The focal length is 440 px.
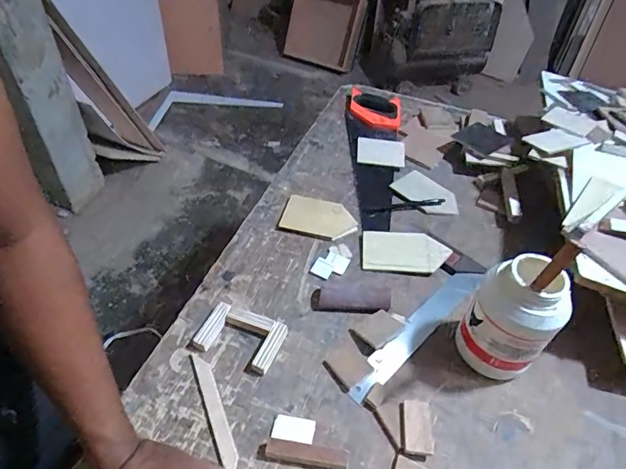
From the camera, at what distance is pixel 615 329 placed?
543 mm

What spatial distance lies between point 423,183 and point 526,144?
0.19 meters

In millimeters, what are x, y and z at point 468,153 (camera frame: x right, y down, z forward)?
(303, -158, 859)

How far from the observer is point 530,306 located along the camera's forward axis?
473 mm

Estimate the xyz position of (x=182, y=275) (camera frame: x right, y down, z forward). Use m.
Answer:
(-0.496, 0.157, 1.674)

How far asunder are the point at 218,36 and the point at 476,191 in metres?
2.30

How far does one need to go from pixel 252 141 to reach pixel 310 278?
162.2cm

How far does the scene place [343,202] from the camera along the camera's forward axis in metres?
0.77

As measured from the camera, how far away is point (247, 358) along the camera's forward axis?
0.57 meters

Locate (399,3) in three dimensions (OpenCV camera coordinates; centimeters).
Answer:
(43.9, -117.0, 222.6)

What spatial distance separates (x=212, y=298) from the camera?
2.061 feet

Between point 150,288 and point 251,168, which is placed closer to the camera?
point 150,288

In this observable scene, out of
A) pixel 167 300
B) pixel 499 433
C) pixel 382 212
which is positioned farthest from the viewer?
pixel 167 300

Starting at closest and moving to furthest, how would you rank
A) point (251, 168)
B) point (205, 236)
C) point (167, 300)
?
point (167, 300)
point (205, 236)
point (251, 168)

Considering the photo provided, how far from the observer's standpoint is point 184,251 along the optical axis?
175.2 centimetres

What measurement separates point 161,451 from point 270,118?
1969mm

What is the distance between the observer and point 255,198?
1.98 m

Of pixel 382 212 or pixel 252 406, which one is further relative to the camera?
pixel 382 212

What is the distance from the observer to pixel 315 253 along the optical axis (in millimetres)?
695

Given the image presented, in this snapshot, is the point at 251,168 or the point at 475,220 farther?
the point at 251,168

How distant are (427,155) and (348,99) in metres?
0.25

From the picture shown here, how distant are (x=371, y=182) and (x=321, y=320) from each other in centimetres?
31.8

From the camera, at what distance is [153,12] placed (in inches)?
86.79
